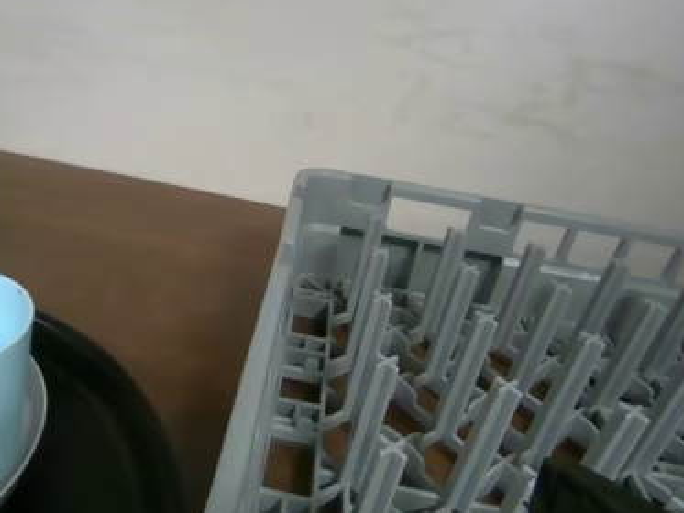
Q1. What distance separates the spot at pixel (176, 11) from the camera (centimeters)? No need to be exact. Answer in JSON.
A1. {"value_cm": 55}

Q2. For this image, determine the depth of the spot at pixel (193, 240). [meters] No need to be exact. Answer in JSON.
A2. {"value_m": 0.53}

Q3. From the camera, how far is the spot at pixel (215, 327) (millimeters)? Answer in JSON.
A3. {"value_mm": 423}

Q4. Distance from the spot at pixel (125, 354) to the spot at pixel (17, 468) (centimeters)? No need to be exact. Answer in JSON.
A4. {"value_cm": 13}

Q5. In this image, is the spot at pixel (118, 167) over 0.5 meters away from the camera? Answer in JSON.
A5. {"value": true}

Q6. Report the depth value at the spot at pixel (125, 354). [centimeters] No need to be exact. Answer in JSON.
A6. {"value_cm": 37}

